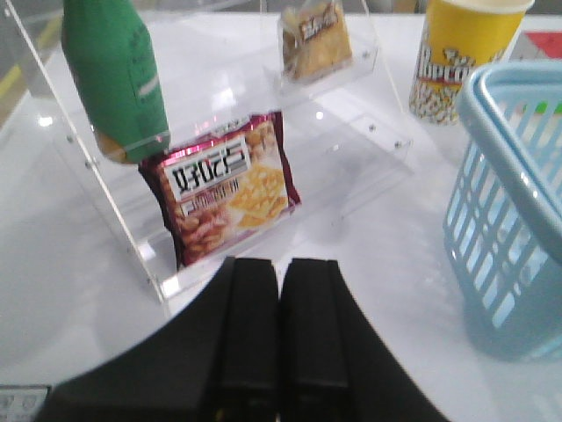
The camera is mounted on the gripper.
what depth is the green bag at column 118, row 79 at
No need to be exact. about 0.33m
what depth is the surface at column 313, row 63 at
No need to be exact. about 0.46m
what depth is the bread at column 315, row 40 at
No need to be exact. about 0.45m
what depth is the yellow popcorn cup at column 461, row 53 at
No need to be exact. about 0.52m
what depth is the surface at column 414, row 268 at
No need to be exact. about 0.44m
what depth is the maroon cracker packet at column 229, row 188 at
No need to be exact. about 0.40m
